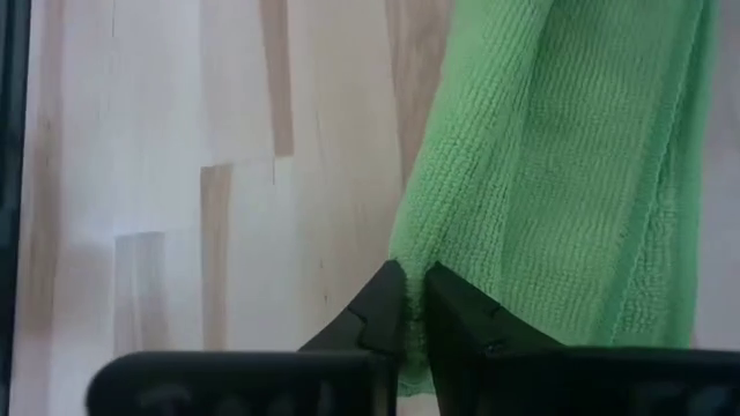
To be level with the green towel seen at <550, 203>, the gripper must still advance 1.9 cm.
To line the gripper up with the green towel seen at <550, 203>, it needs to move 4.9 cm right.
